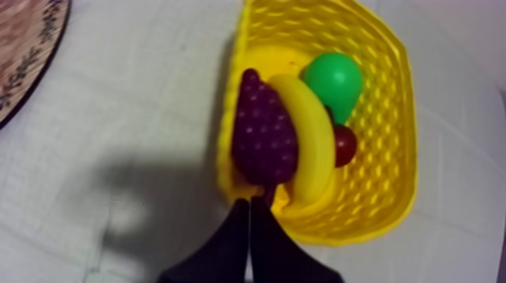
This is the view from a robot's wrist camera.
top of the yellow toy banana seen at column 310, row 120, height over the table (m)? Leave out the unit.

0.054

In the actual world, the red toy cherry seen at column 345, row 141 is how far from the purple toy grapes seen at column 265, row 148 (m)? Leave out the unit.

0.089

